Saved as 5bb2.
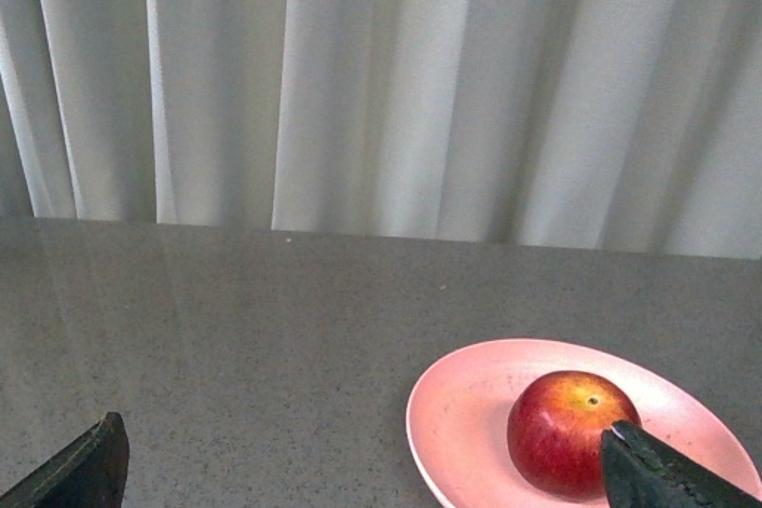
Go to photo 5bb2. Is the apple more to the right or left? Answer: right
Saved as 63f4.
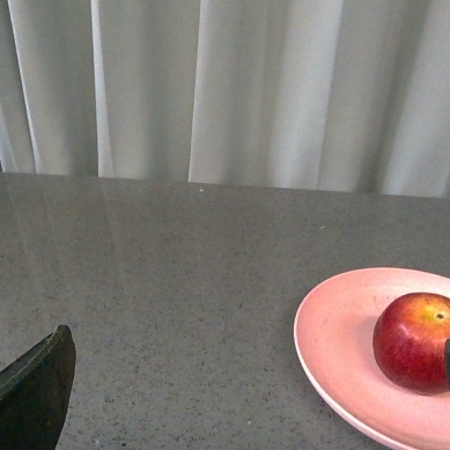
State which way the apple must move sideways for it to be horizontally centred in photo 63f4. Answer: left
